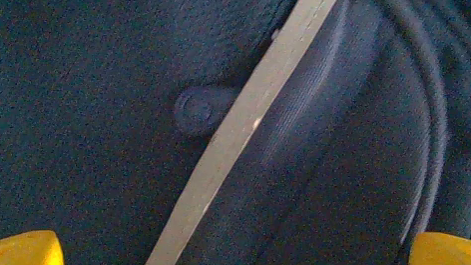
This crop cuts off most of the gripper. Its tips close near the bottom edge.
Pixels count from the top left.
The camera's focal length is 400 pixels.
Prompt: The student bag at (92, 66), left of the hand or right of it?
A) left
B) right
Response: A

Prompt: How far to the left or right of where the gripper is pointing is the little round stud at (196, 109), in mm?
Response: left: 11 mm

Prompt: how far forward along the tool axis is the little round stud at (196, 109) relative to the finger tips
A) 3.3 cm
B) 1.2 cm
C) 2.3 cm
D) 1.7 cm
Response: A

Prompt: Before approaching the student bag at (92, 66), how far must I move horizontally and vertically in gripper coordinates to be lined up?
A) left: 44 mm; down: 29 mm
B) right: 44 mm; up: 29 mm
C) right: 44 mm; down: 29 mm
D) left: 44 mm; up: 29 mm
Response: D

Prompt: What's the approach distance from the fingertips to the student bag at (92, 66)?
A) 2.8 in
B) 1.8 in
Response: B

